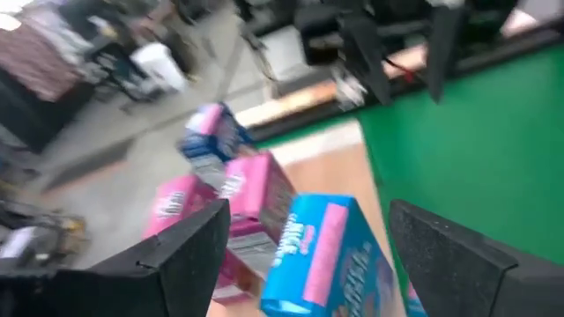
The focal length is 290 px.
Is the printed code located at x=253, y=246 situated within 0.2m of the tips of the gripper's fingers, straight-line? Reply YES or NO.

YES

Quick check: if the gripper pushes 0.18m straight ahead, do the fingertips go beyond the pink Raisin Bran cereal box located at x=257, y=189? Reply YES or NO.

YES

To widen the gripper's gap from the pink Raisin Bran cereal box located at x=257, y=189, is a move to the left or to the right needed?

right

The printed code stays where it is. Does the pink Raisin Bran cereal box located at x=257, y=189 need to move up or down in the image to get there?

down

